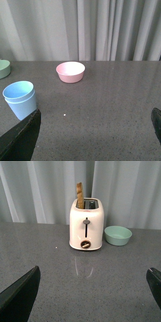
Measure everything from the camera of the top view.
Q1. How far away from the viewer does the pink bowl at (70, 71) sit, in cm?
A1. 61.0 centimeters

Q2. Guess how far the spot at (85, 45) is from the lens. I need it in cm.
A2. 67.2 centimeters

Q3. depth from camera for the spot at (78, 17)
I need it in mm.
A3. 609 millimeters

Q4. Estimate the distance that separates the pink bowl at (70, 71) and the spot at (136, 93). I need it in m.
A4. 0.294 meters

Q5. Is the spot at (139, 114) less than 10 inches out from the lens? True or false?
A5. false

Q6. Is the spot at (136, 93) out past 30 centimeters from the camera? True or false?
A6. true

